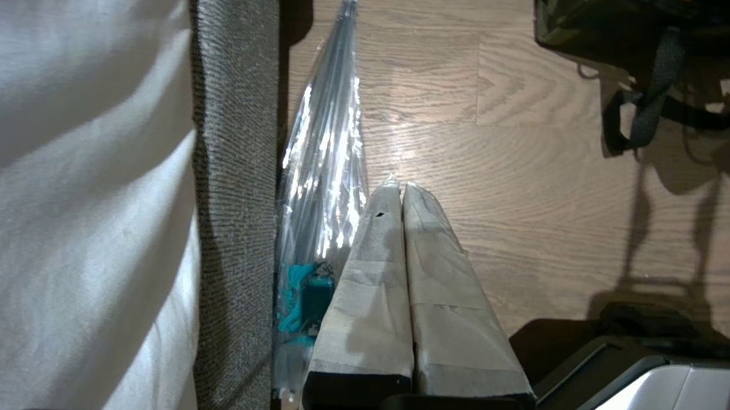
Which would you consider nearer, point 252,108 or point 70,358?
point 70,358

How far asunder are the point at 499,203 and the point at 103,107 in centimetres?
51.4

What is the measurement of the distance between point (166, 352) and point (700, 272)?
68.1 cm

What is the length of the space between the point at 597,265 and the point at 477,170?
216 mm

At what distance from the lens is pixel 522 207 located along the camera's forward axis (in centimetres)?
59.3

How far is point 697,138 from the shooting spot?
584 millimetres

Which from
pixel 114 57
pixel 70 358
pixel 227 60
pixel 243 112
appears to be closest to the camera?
pixel 70 358

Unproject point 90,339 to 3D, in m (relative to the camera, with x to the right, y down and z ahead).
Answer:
(-0.110, 0.054, 0.165)

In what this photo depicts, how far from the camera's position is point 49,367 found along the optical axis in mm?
146

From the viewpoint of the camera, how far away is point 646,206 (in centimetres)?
58.8

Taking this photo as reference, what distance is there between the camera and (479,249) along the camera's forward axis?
59.5cm

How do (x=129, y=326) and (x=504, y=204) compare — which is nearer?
(x=129, y=326)

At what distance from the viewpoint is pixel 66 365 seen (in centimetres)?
15.3

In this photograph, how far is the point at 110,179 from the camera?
18.6 cm

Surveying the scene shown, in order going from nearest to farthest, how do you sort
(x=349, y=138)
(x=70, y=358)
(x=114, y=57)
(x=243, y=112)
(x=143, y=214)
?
(x=70, y=358) → (x=114, y=57) → (x=143, y=214) → (x=243, y=112) → (x=349, y=138)

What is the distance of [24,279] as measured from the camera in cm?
14.2

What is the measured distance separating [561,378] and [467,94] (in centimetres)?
37.7

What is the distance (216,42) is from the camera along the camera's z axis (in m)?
0.288

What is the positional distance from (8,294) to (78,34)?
0.325 feet

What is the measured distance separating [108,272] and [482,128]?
0.517 meters

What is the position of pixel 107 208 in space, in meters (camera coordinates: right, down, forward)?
(-0.114, 0.001, 0.185)

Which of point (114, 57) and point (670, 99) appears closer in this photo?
point (114, 57)

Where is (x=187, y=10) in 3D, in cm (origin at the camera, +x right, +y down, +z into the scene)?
(-11.0, -12.0, 26.1)
